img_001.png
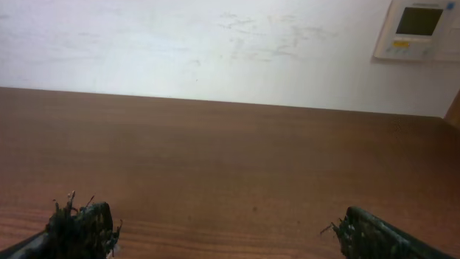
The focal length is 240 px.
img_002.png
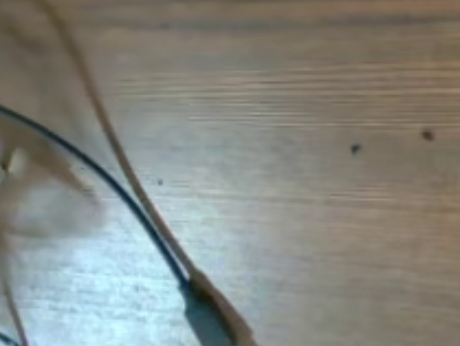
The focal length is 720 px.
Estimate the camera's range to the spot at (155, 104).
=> 30.2 cm
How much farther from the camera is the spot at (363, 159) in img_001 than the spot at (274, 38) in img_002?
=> 17.2 cm
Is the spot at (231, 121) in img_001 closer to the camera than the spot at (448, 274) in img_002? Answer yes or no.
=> No
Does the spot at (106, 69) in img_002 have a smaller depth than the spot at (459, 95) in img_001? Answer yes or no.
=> Yes
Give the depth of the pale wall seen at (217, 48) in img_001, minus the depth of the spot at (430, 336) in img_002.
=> 28.5 cm
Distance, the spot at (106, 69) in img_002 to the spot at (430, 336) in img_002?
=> 17.2 cm
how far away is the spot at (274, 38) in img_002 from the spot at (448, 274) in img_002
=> 11.0 cm
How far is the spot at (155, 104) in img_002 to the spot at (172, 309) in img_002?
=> 10.2 cm
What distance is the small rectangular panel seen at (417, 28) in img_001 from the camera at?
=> 51.8 cm
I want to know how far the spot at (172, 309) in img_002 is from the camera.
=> 34.5 cm
